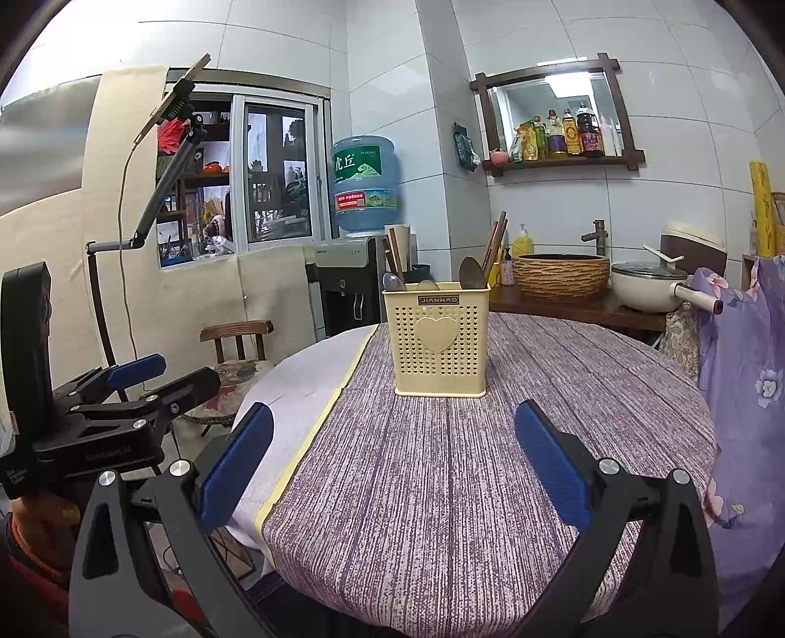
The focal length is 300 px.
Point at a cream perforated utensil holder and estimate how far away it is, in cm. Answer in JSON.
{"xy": [437, 341], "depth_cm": 39.9}
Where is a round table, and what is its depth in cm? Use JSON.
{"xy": [441, 480], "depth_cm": 25.8}
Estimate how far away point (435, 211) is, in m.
1.12
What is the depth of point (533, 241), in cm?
125.3
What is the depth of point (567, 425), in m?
0.30
